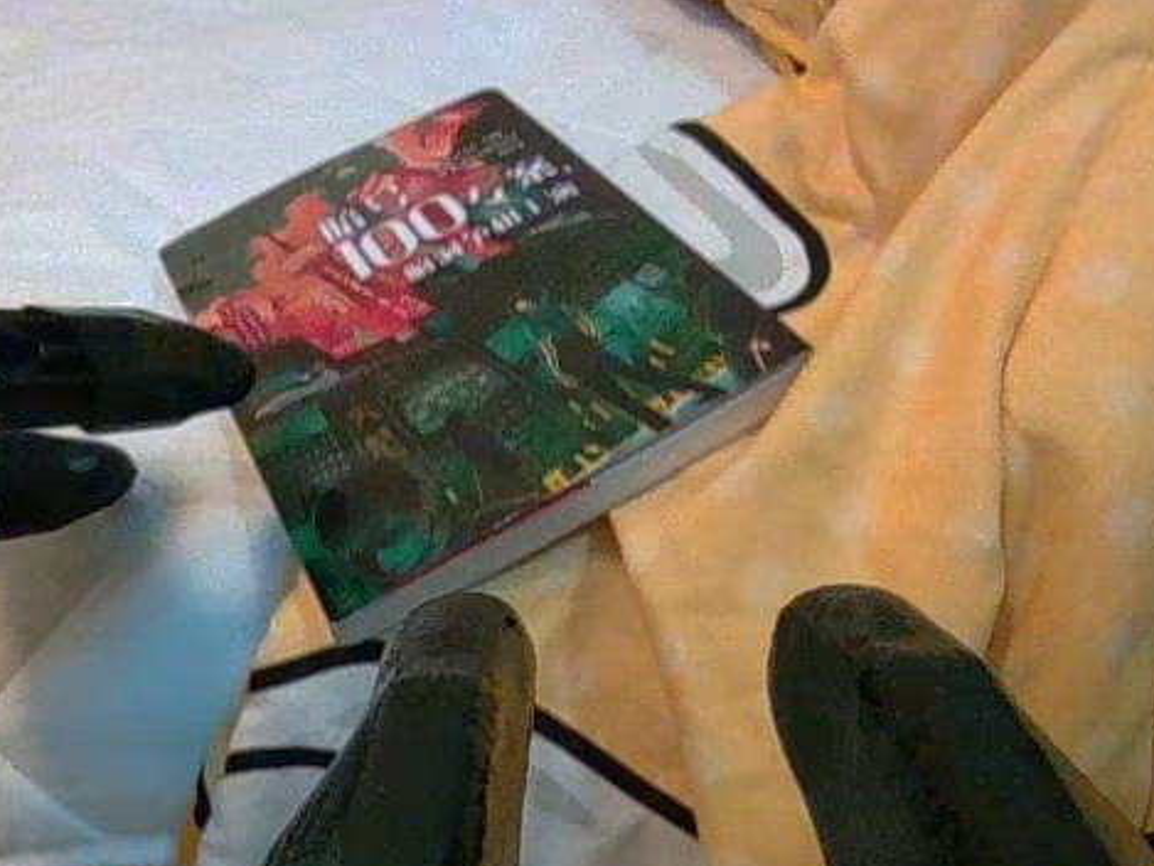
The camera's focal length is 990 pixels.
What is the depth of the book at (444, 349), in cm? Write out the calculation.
Physical size ≈ 14.3 cm
Edge pixels: (249, 449), (674, 232)
Size in pixels = √((674 − 249)² + (449 − 232)²) = 477 px
Depth = focal length × physical size / size in pixels = 990 × 14.3 / 477 = 29.7 cm
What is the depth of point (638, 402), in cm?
26.2
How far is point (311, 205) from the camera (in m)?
0.36
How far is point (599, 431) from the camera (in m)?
0.26
